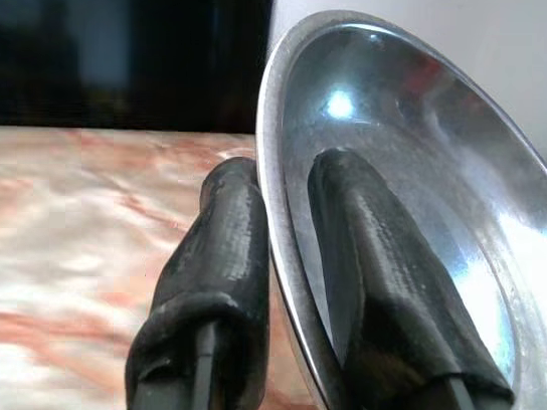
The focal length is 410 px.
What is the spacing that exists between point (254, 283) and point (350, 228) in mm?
19

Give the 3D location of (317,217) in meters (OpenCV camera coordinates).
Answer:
(0.009, 0.003, 0.088)

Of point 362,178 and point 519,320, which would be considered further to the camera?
point 519,320

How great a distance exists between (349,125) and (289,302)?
0.369 ft

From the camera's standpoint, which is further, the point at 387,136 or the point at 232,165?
the point at 387,136

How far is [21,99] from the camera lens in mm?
894

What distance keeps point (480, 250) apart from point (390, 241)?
14.5cm

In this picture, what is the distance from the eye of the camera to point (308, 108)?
0.480 feet

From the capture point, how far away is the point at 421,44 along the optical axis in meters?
0.18

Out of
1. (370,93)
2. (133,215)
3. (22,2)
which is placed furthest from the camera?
(22,2)

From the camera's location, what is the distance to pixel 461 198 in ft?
0.63

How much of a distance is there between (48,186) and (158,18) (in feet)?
1.86

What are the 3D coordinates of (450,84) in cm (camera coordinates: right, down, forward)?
(8.1, -5.5, 18.5)

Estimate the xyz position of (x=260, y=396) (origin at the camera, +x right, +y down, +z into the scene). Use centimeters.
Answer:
(-0.2, 3.2, 6.8)

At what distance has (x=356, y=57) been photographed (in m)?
0.16

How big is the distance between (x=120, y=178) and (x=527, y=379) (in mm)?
489

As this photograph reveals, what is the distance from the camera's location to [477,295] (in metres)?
0.18

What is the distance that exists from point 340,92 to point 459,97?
0.07 metres

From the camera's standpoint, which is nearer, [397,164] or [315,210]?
[315,210]

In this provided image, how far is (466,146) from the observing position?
0.644 ft

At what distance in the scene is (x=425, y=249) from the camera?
65 millimetres

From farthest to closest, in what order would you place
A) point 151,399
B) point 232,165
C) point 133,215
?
point 133,215 → point 232,165 → point 151,399

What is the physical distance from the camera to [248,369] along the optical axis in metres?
0.07
